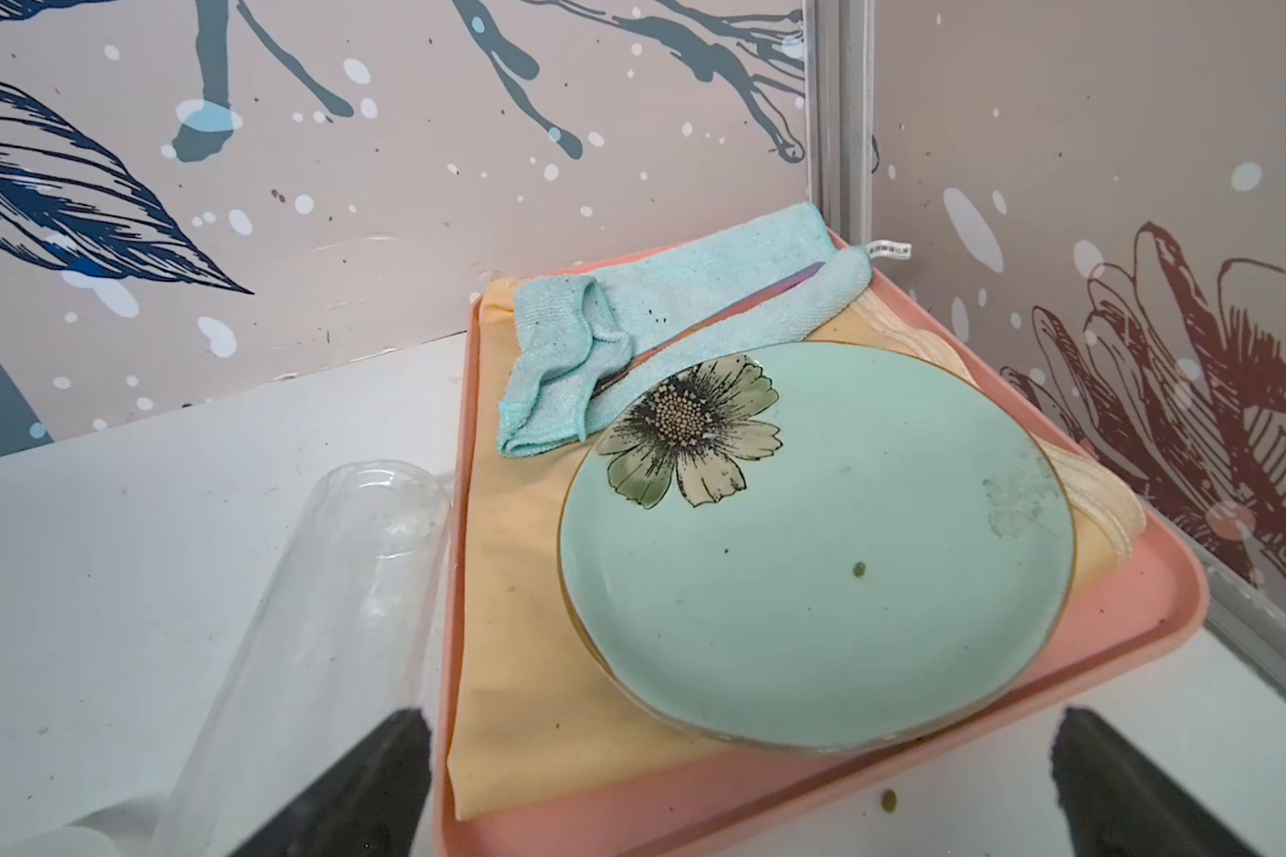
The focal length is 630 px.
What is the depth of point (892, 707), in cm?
19.0
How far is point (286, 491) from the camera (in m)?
0.327
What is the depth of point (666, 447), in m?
0.301
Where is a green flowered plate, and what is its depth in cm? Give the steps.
Position in the image: (816, 556)
Endpoints: (623, 683), (1025, 433)
Span in the image = √((1025 − 623)² + (683 − 433)²) = 473 px
True span ≈ 18.6 cm
Distance from the camera = focal length × true span ÷ span in the image = 630 × 18.6 ÷ 473 = 24.8 cm
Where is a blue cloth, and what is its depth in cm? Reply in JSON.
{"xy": [592, 332], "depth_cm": 38.2}
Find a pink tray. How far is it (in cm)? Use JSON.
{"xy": [710, 837], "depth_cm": 18.0}
